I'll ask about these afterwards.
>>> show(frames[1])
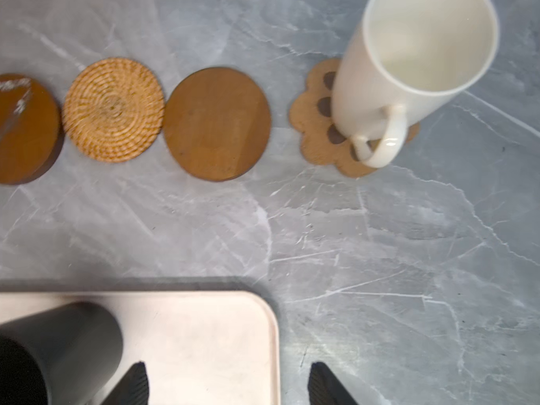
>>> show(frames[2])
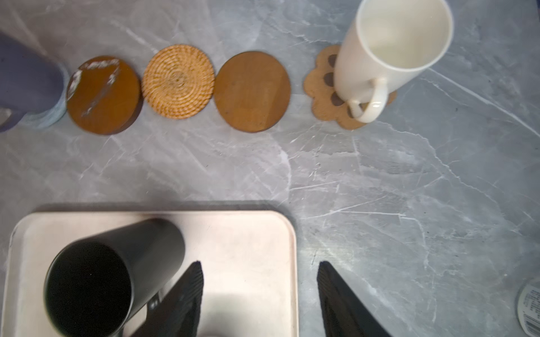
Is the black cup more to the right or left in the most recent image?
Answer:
left
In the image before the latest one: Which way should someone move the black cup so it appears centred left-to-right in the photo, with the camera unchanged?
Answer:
right
